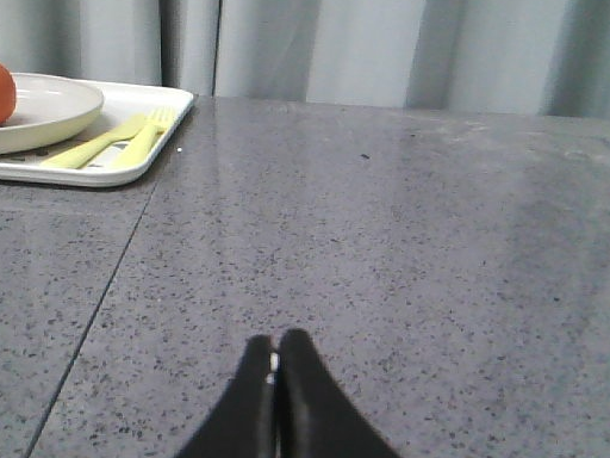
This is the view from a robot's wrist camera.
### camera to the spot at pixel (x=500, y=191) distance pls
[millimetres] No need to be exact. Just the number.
476

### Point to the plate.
(x=51, y=104)

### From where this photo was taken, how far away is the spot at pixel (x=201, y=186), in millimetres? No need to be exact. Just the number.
427

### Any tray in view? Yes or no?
Yes.

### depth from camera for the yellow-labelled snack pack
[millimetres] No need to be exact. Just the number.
Not found.

